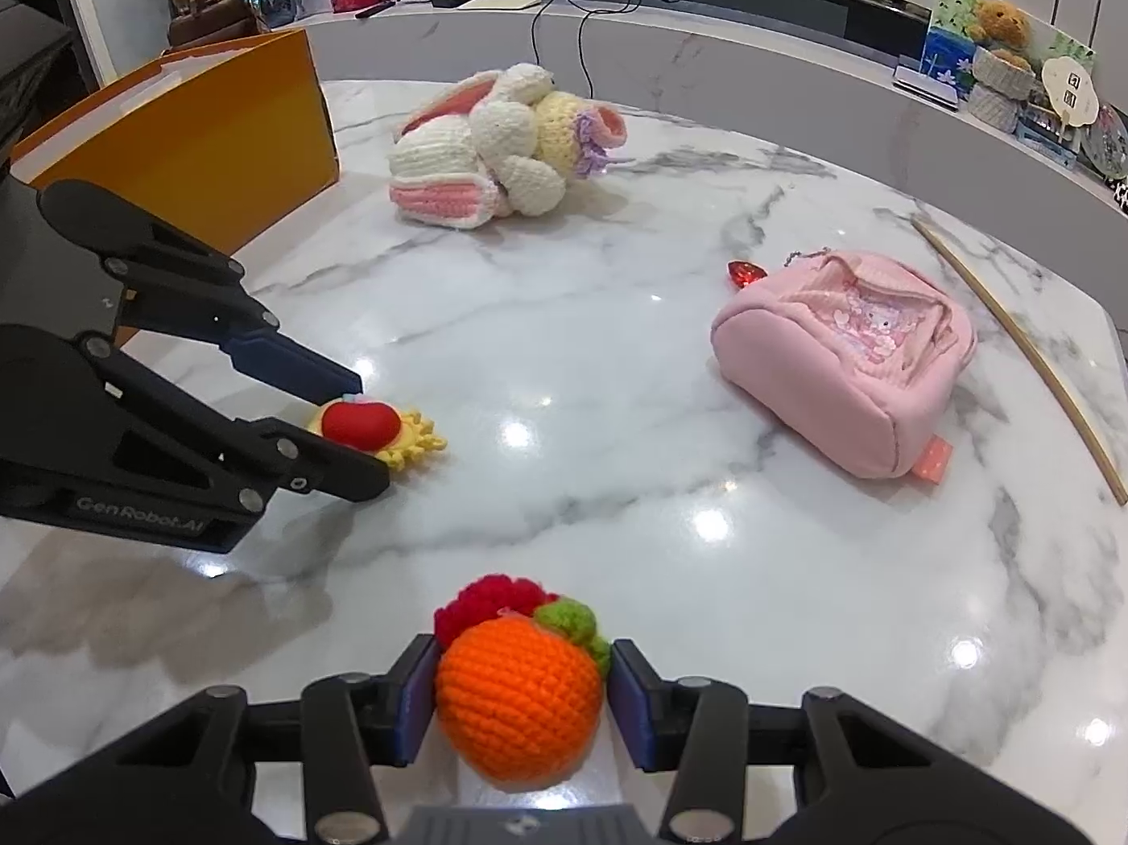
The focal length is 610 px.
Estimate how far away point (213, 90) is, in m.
0.236
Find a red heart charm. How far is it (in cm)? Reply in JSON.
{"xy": [359, 424], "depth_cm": 20.1}
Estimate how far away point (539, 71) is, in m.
0.252
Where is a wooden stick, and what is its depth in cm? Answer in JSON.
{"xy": [1026, 344], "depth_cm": 23.5}
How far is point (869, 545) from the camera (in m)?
0.185
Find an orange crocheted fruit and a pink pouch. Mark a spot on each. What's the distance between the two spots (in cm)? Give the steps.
Orange crocheted fruit: at (520, 697), depth ≈ 12.0 cm
Pink pouch: at (847, 344), depth ≈ 19.0 cm
Difference across the image ≈ 15.3 cm
Depth difference = 19.0 − 12.0 = 7.0 cm
Distance = √(difference across the image² + depth difference²) = √(15.3² + 7.0²) = 16.8 cm
